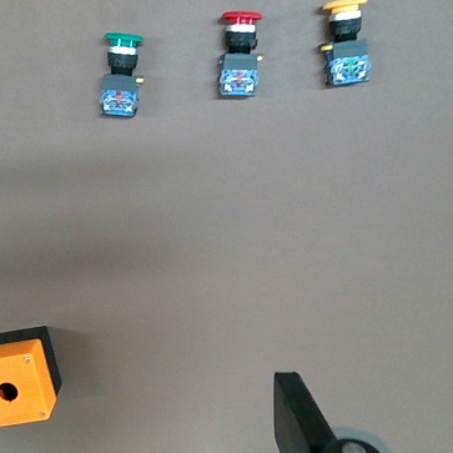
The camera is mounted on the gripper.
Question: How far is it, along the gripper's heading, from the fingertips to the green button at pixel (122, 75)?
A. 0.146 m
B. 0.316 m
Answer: B.

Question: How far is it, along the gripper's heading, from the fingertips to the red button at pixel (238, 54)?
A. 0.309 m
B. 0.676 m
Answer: A.

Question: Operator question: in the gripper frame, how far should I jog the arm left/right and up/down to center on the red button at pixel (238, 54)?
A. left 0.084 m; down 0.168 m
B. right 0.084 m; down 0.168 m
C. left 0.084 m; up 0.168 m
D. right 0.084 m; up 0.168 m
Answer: D.

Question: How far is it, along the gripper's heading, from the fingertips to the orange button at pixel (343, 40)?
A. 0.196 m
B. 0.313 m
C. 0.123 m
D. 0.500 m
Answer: B.

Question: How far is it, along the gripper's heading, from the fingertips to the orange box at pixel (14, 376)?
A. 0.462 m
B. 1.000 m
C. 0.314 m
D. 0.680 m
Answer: C.

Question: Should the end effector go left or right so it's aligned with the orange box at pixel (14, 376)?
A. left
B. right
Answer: A.

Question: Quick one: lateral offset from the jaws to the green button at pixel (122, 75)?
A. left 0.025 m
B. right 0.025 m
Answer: A.

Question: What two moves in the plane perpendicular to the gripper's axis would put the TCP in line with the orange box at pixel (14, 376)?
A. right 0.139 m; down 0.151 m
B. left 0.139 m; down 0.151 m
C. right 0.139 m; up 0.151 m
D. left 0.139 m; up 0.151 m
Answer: B.

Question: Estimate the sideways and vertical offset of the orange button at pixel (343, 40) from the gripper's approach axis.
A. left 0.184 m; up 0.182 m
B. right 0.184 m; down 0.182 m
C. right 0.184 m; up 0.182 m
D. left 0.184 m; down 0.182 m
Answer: C.

